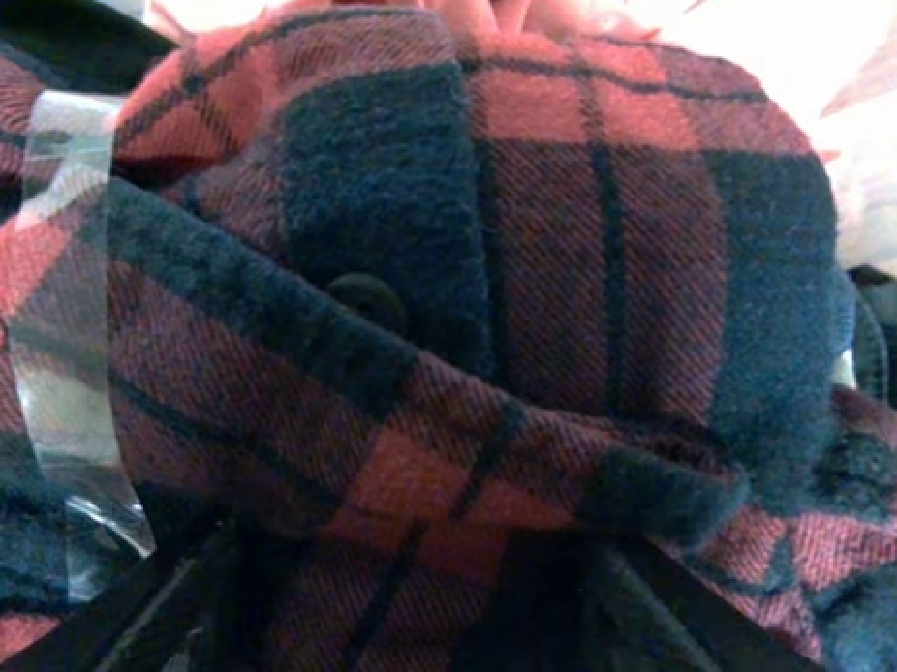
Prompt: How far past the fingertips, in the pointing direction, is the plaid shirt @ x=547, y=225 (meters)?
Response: Around 0.008m forward.

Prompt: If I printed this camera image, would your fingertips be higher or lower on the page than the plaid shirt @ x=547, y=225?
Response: In the camera image, the fingertips appear lower than the plaid shirt @ x=547, y=225.

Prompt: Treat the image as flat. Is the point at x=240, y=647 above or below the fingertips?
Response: In the image, the point at x=240, y=647 is below the fingertips.

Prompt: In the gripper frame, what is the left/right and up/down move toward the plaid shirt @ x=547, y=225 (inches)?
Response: Move 0.8in to the right and 1.9in up.

